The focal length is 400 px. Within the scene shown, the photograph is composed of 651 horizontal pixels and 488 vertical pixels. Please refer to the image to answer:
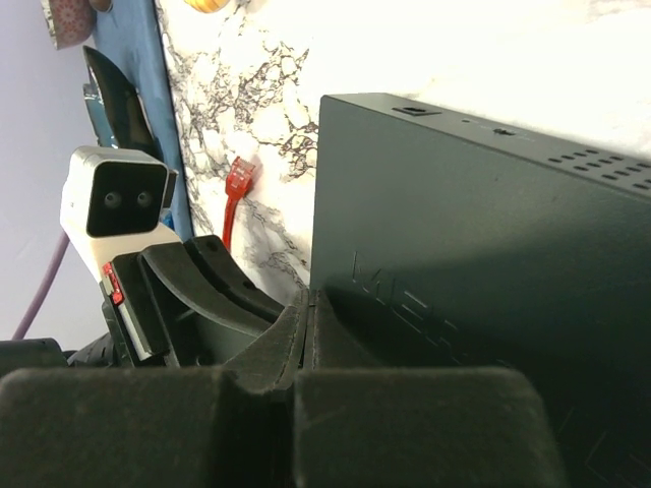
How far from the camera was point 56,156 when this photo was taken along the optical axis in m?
0.558

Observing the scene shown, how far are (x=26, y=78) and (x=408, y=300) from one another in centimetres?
62.6

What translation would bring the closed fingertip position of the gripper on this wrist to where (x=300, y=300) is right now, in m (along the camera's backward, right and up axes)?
(0.019, -0.003, 0.002)

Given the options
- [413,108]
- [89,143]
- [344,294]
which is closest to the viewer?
[413,108]

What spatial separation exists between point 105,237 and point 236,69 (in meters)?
0.115

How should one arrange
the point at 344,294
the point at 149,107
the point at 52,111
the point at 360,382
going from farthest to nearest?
the point at 52,111 → the point at 149,107 → the point at 344,294 → the point at 360,382

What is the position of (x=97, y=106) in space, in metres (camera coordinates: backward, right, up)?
(-0.455, -0.266, 0.161)

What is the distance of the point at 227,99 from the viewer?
0.242 metres

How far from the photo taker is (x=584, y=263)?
70 millimetres

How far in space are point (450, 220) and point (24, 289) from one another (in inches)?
27.24

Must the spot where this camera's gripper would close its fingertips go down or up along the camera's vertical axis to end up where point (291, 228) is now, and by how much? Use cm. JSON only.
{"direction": "up", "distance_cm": 2.9}

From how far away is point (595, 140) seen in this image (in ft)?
0.286

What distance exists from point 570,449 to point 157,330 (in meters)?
0.164

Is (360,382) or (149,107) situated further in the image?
(149,107)

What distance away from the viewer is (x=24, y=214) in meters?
0.559

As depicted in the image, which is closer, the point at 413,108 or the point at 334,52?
the point at 413,108

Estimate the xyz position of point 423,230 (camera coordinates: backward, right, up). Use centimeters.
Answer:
(-10.0, 2.4, 0.4)

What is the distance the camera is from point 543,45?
0.091 meters

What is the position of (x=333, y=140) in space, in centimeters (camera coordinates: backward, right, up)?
(-12.3, 0.1, 3.2)

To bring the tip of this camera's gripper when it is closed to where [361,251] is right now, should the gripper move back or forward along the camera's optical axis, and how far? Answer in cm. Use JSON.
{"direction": "back", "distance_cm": 2.5}

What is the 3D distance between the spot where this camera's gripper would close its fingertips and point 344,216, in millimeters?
38

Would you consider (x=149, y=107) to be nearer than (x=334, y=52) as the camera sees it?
No

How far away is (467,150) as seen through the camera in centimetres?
8.6

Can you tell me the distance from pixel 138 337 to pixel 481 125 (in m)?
0.165

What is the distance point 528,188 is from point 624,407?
0.043 metres

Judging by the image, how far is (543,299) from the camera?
78mm

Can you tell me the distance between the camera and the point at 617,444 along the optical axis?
7.3 centimetres
